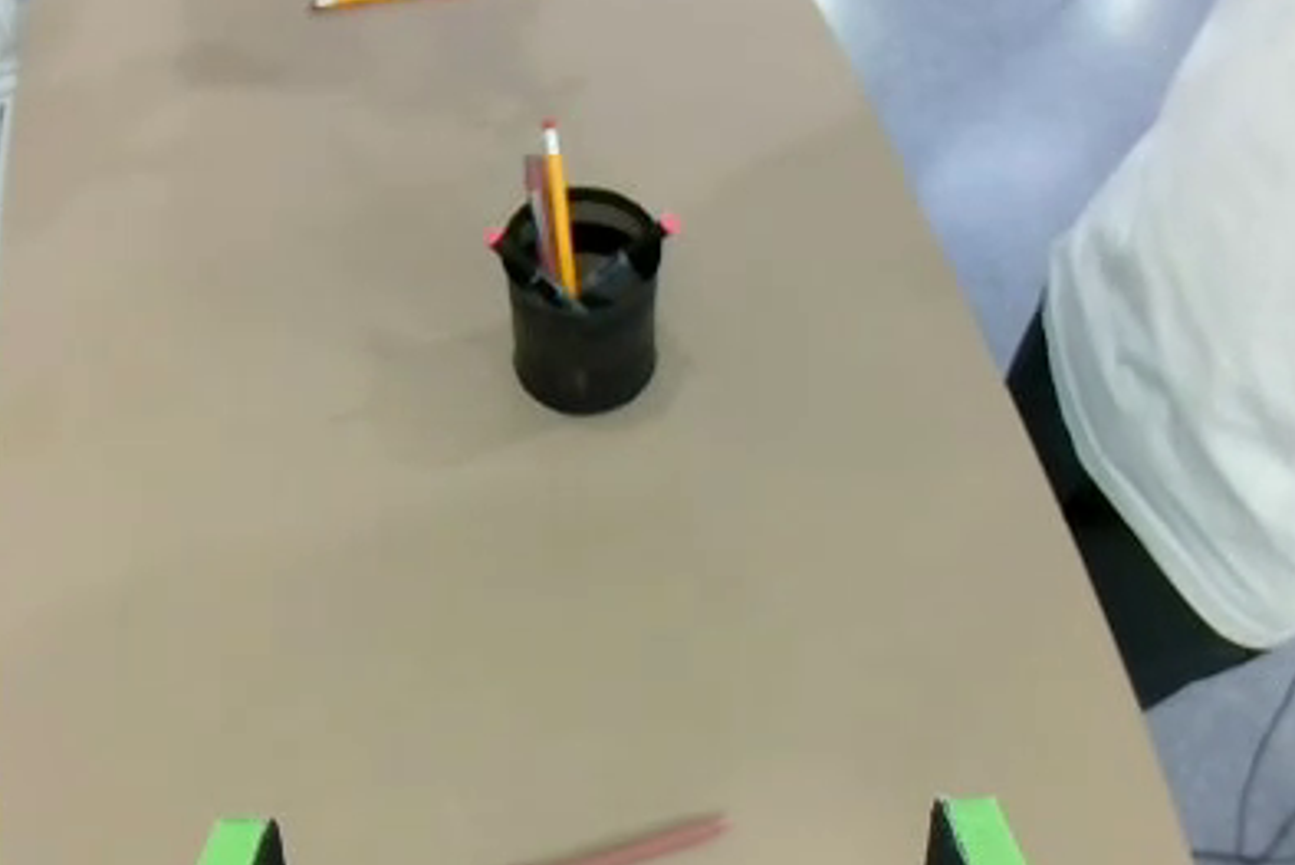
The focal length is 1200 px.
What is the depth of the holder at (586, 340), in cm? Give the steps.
True size ≈ 11.9 cm
Edge pixels: (567, 408), (584, 188)
Size in pixels = √((584 - 567)² + (408 - 188)²) = 221 px
Depth = focal length · true size / size in pixels = 1200 · 11.9 / 221 = 64.6 cm
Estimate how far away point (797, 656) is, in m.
0.60
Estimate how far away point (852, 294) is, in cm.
70.1
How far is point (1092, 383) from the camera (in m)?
0.76
